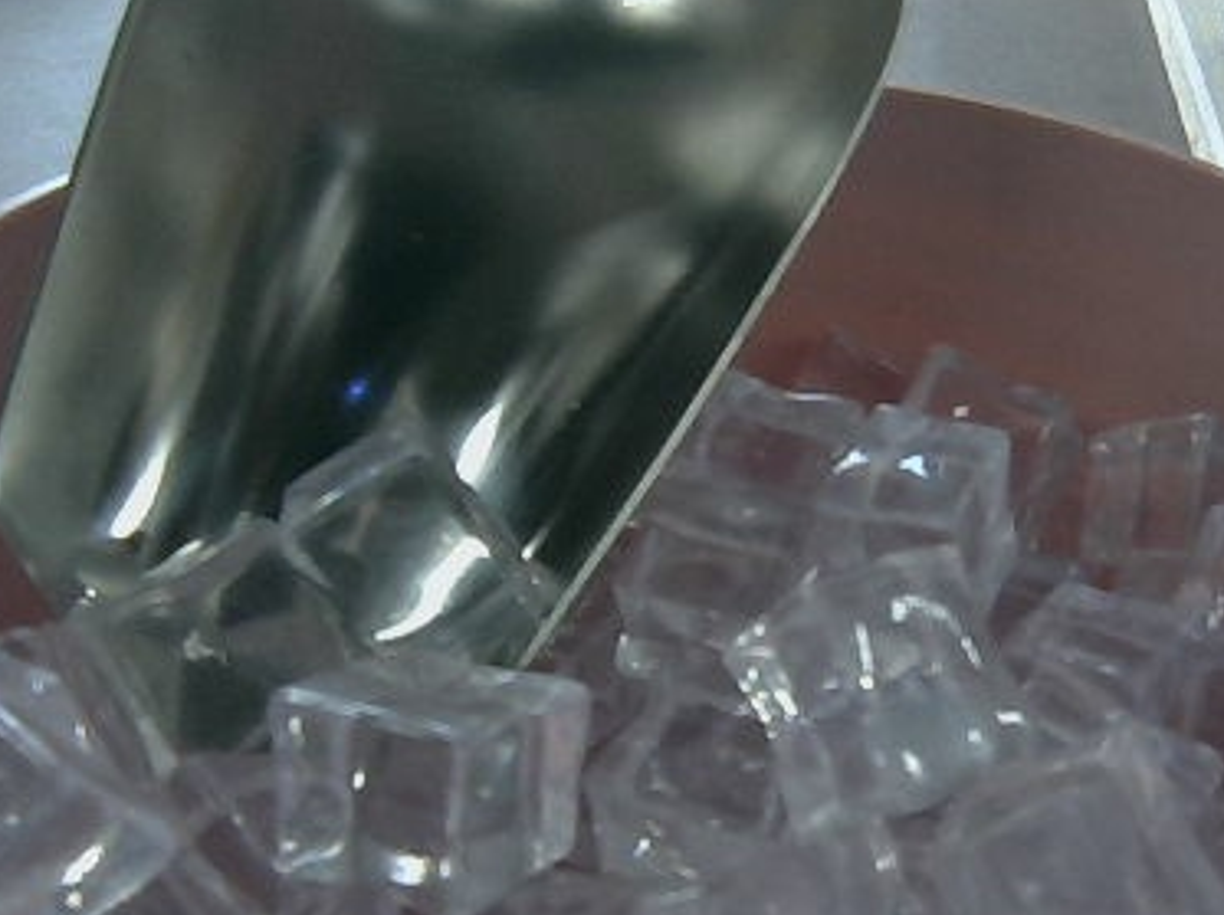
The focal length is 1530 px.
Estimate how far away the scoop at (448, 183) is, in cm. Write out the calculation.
Actual size ≈ 9.8 cm
Edges: (70, 183), (831, 183)
Size in the image = 831 - 70 = 761 px
Depth = focal length × actual size / size in the image = 1530 × 9.8 / 761 = 19.7 cm
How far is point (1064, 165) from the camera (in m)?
0.235
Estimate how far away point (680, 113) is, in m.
0.214
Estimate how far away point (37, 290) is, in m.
0.193
